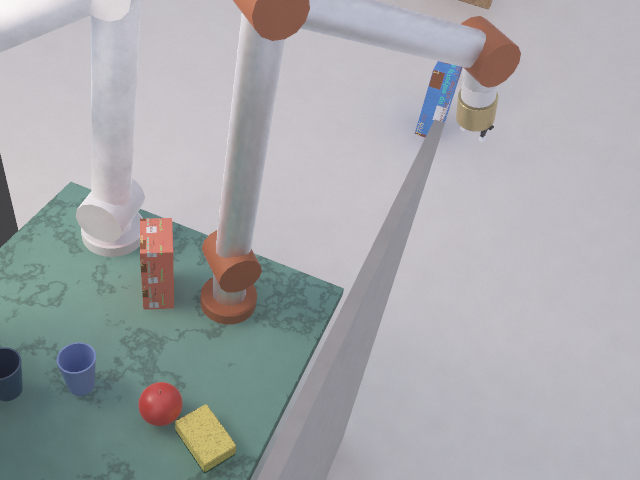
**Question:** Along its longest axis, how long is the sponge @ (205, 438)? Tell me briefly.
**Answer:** That's around 0.11 m.

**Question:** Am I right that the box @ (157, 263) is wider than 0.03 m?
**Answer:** Yes

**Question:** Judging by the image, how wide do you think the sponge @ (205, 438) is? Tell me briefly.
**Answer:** Around 0.07 m, I'd say.

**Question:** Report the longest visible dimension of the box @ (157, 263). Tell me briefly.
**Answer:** My estimate is 0.20 m.

